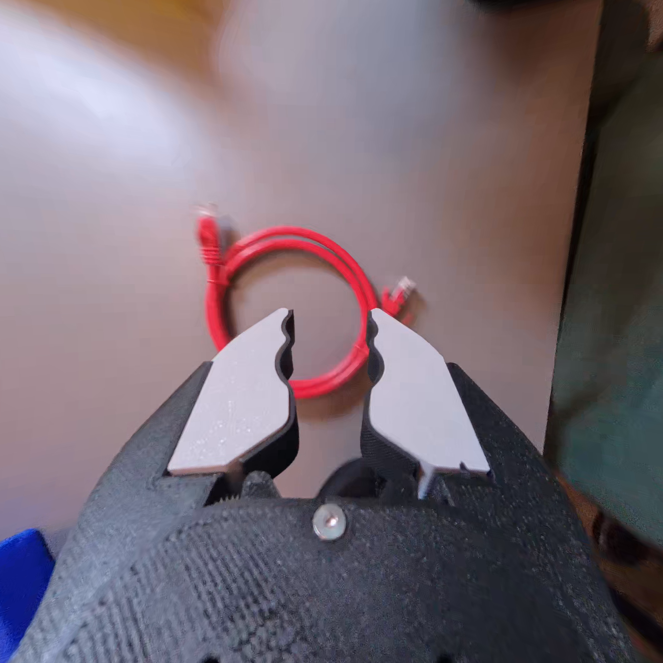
Question: which is nearer, the spot at (267, 382) or the spot at (178, 528)
Answer: the spot at (178, 528)

Question: depth from camera for the spot at (352, 496)
Report lengths in millimetres.
Answer: 195 mm

Question: Let me know the depth of the spot at (257, 252). Report lengths in millimetres.
Answer: 192 mm

